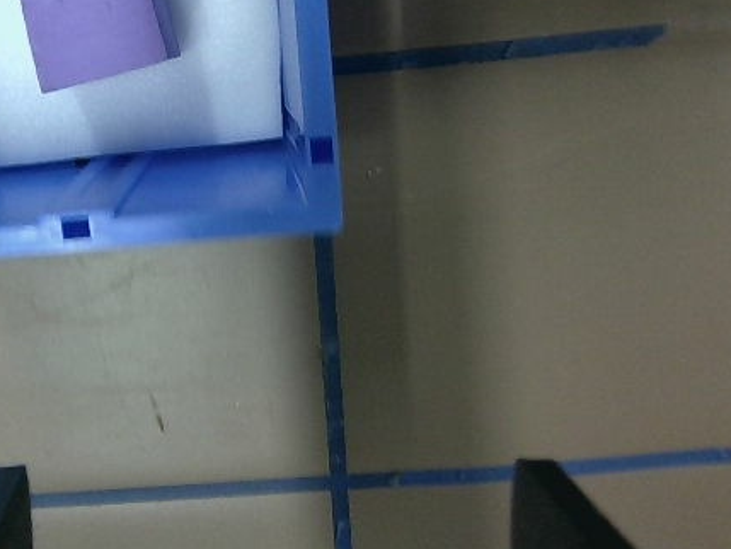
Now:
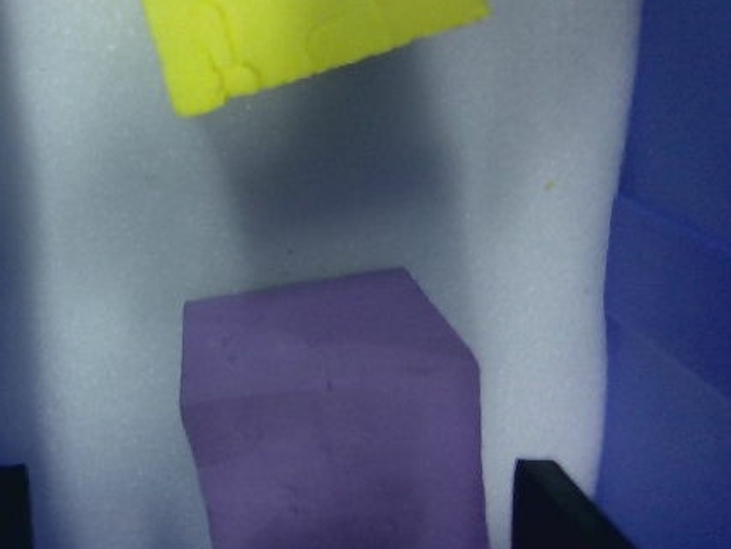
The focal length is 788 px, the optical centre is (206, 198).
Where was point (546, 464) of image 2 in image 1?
on the gripper
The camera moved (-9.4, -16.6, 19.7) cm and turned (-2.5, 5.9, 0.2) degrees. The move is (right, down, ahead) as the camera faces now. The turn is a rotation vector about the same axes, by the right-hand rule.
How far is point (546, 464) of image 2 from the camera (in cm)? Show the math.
Same point in image 1: it moves with the camera, so can't triangulate
Estimated depth ~ 13.5 cm
